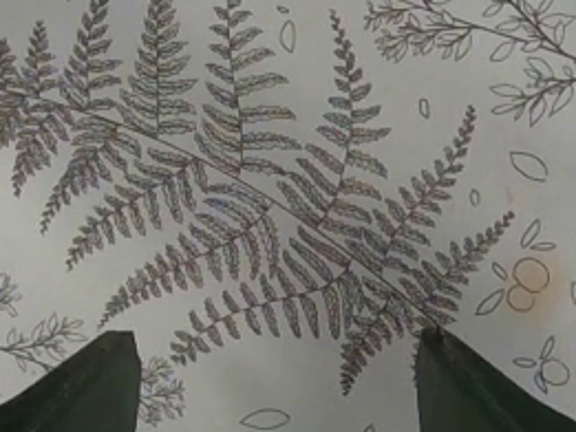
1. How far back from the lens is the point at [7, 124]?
239mm from the camera.
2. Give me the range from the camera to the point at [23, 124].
Approximately 238mm.
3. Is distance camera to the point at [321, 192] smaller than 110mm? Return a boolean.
false
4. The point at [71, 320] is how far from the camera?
Somewhere near 232mm.
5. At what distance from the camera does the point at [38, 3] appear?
The point at [38, 3] sits about 240mm away.
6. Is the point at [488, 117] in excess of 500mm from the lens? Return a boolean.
false
